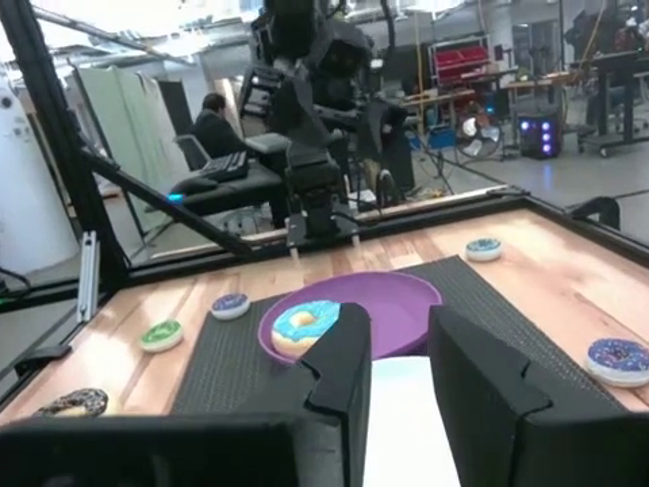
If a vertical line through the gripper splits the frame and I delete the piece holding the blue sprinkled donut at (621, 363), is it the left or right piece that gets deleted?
right
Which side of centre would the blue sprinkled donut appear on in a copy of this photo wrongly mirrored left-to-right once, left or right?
left
